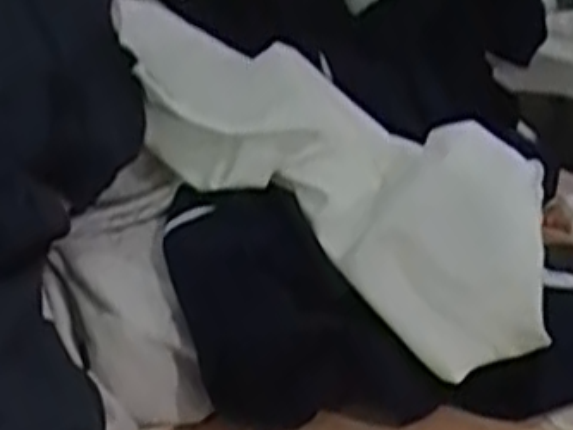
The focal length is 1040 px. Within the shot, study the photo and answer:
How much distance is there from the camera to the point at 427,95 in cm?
117.6

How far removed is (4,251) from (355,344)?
27.1 cm

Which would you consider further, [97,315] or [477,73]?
[477,73]

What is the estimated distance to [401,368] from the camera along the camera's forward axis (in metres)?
0.798

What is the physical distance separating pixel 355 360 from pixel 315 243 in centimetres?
9.5

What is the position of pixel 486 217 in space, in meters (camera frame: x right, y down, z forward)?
(0.143, 0.002, 0.751)

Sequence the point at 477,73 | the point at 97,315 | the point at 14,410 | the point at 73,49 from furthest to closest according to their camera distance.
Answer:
the point at 477,73
the point at 73,49
the point at 97,315
the point at 14,410

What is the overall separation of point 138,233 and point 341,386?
0.196 metres

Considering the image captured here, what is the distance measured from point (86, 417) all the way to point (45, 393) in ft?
0.117

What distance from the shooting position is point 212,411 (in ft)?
2.530

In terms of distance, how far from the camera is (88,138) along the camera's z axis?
2.552ft

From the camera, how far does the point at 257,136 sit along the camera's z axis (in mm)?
809

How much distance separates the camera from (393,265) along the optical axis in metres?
0.781

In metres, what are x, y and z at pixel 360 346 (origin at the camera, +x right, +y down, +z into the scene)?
(0.057, 0.101, 0.794)

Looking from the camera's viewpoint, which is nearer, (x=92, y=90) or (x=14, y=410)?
(x=14, y=410)

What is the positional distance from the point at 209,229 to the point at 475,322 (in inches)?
8.38

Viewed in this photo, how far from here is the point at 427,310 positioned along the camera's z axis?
2.514 feet

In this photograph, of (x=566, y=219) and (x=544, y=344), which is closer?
(x=544, y=344)

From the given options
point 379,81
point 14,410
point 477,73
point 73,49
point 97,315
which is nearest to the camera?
point 14,410

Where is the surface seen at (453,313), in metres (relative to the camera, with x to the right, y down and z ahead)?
(0.121, 0.072, 0.757)

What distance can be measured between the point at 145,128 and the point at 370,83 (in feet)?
1.094

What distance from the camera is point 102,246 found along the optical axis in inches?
31.25

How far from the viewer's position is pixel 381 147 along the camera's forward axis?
0.838 metres
